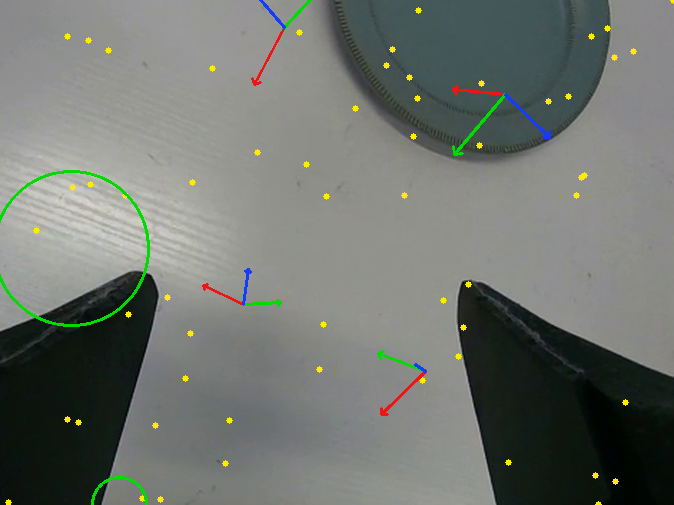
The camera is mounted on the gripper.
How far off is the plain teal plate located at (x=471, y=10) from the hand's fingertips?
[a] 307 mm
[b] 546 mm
[a] 307 mm

